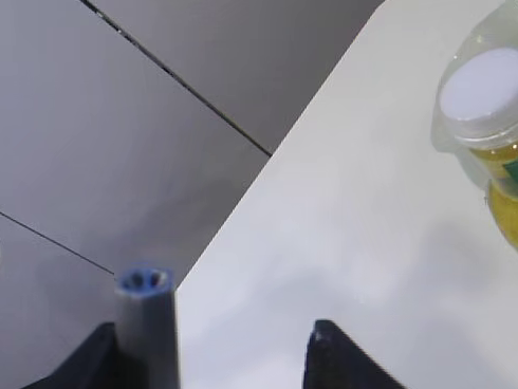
How far apart are the jaw tips and the bottle @ column 496, row 102? No need to be exact. Spell it out.
Answer:
seventeen centimetres
